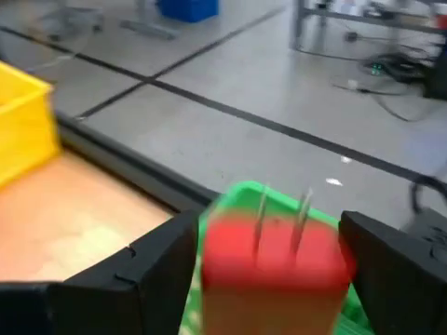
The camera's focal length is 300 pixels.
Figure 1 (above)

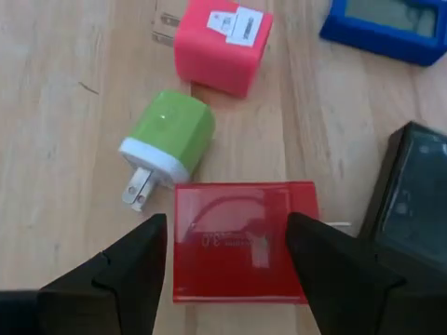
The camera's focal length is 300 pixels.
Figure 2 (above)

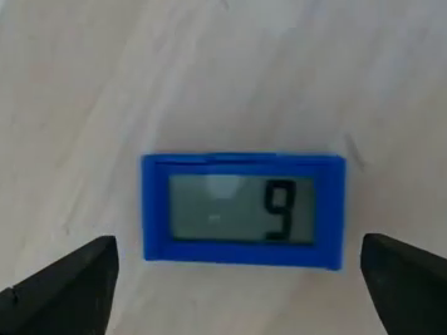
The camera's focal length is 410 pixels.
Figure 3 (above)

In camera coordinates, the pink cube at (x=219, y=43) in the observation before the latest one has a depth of 13.3 cm.
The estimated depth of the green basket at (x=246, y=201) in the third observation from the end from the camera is 13.2 cm.
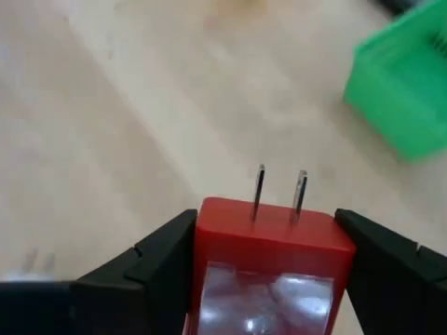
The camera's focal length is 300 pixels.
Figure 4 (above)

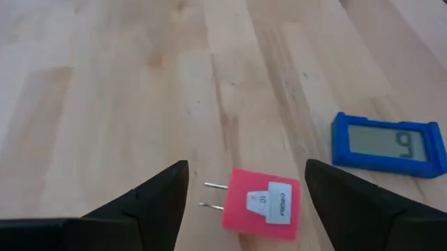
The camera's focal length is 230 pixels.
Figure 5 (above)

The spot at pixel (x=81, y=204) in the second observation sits 14.2 cm from the camera.
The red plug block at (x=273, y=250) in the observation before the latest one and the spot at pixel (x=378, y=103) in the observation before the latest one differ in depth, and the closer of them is the red plug block at (x=273, y=250) in the observation before the latest one.
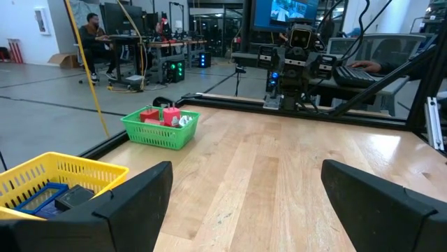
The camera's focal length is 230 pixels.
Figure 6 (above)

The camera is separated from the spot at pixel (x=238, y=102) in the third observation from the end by 26.9 cm.
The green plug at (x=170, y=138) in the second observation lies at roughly 12.5 cm from the camera.
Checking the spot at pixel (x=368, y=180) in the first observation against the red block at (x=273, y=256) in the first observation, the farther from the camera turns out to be the spot at pixel (x=368, y=180) in the first observation.
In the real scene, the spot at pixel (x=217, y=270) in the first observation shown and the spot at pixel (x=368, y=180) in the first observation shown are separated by 139.2 cm, point to point.
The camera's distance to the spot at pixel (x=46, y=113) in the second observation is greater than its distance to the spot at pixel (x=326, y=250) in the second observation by 7.2 cm.
